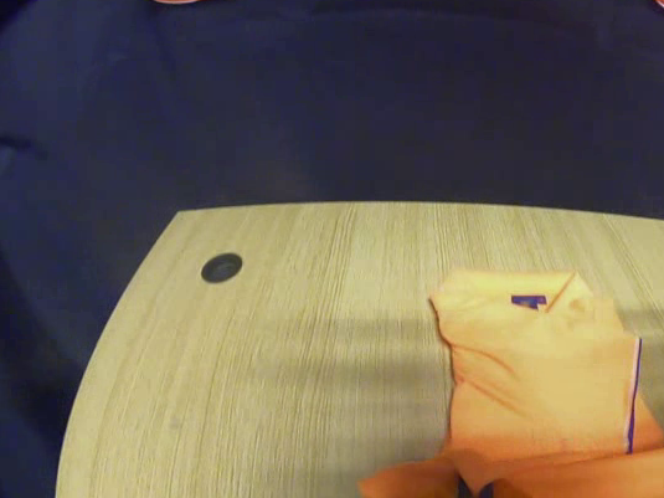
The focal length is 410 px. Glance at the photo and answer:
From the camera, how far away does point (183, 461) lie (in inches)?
11.77

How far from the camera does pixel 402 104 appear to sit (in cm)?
43.1

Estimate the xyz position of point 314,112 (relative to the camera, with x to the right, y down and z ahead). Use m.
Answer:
(-0.033, -0.186, 0.460)

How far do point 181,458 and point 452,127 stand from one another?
1.591ft

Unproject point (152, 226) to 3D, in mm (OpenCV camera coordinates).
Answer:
(-309, -55, 625)

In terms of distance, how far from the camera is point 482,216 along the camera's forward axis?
1.640 feet

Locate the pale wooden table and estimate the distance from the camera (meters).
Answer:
(240, 409), 0.335 meters

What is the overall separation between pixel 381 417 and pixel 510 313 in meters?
0.171

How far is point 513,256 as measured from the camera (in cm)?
42.3

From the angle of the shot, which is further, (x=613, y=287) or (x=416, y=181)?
(x=416, y=181)

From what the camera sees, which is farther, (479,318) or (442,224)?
(442,224)

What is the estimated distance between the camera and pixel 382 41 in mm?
379

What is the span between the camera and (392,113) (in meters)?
0.441

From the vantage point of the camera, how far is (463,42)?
0.360 meters

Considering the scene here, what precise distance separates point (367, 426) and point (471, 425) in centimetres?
8.5

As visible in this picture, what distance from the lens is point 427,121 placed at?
1.440 ft

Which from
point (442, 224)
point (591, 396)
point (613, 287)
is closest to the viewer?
point (591, 396)

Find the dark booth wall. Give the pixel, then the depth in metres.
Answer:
(474, 134), 0.443 metres

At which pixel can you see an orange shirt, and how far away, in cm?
(542,378), 27.9 cm

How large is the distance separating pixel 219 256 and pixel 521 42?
1.556 feet
